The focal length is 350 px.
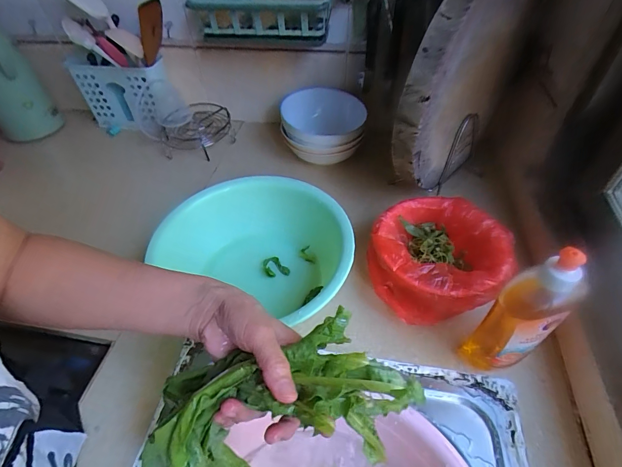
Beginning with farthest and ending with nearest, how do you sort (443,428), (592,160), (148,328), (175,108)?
(175,108), (592,160), (443,428), (148,328)

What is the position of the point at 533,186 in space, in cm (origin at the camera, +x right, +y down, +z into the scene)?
(38.7, -8.1, 60.2)

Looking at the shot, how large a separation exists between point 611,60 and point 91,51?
2.966ft

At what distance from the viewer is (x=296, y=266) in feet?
1.849

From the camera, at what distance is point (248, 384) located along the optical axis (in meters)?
0.251

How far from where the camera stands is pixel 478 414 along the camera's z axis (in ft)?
1.335

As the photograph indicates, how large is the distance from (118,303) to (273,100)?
0.609 meters

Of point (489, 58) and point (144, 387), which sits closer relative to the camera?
point (144, 387)

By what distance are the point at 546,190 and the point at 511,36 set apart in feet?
0.830

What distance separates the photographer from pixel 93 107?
82.9 cm

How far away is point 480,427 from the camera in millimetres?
397

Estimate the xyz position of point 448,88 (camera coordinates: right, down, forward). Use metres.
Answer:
(0.179, -0.189, 0.450)

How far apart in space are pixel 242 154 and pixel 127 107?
0.292 metres

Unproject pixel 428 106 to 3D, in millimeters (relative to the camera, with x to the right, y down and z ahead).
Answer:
(150, -162, 442)

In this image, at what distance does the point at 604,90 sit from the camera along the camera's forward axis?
484mm

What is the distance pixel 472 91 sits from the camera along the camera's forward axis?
1.695 feet

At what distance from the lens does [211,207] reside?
561mm

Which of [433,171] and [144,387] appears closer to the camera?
[144,387]

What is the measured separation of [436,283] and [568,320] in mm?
177

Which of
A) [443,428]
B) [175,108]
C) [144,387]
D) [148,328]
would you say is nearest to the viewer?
[148,328]

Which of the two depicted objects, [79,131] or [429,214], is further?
[79,131]

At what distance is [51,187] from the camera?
941 millimetres

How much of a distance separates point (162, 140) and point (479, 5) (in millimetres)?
668
